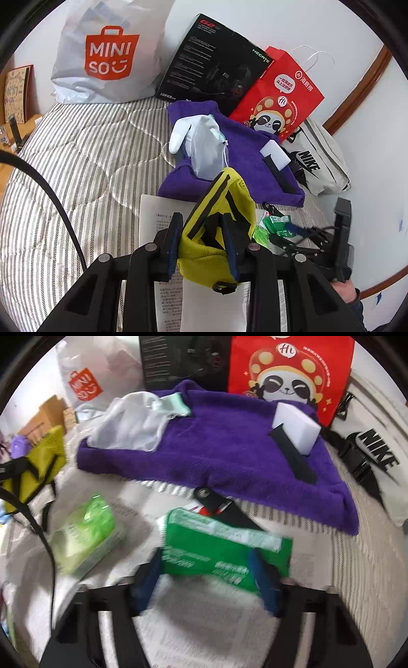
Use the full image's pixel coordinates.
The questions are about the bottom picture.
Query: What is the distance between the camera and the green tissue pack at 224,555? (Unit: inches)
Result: I'd say 4.4 inches.
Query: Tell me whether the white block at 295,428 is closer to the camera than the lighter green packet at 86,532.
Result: No
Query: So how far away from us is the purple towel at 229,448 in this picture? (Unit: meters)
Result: It's roughly 0.188 meters from the lens.
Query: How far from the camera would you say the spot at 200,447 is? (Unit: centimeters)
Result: Around 18.8 centimeters.
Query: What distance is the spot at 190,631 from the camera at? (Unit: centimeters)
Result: Roughly 9.0 centimeters from the viewpoint.
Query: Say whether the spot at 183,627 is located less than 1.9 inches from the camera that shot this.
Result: No
